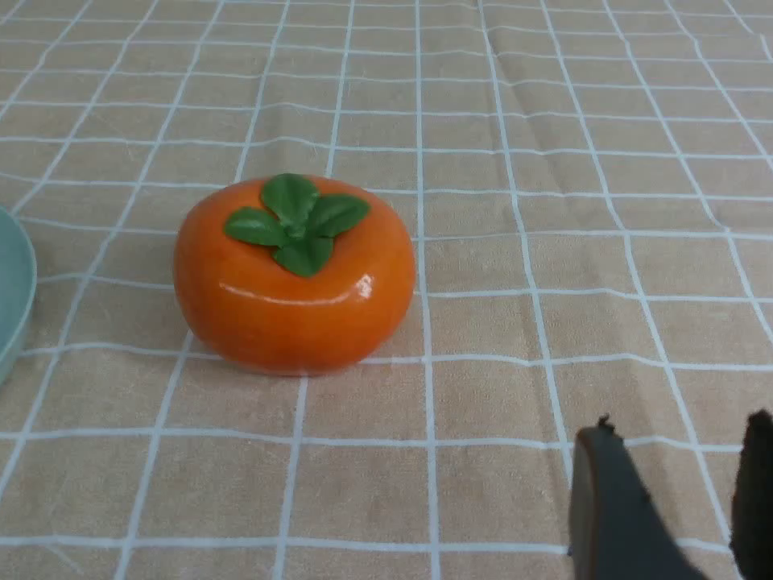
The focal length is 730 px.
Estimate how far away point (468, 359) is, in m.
0.29
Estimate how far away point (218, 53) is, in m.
0.49
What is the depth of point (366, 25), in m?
0.52
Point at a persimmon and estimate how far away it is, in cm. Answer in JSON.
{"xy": [295, 283], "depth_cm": 24.5}
